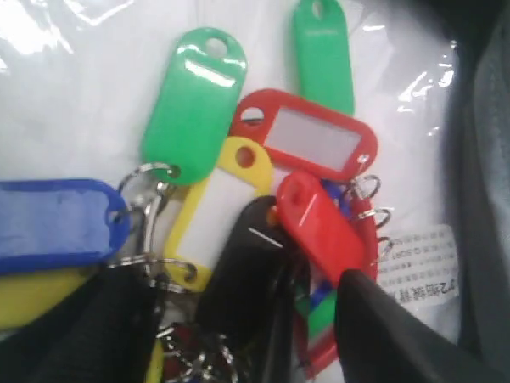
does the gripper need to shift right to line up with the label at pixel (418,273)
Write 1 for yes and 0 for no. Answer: 1
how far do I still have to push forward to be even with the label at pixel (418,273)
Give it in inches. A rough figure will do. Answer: 1 inch
